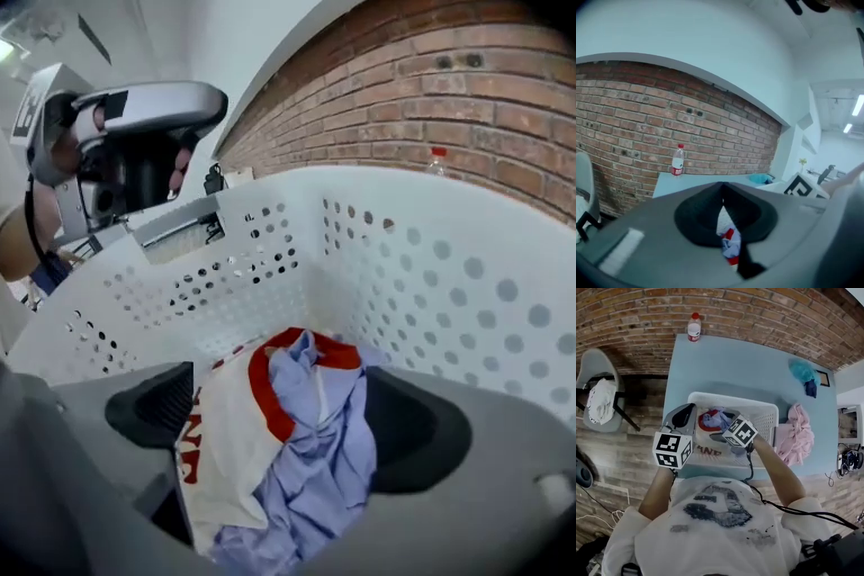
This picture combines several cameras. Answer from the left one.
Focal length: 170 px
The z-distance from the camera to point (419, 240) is 7.5 cm.
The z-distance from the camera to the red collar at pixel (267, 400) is 13.8 cm.
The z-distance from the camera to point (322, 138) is 57.6 cm.
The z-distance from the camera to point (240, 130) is 123.5 cm.
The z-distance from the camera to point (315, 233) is 16.2 cm.
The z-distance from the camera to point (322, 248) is 16.6 cm.
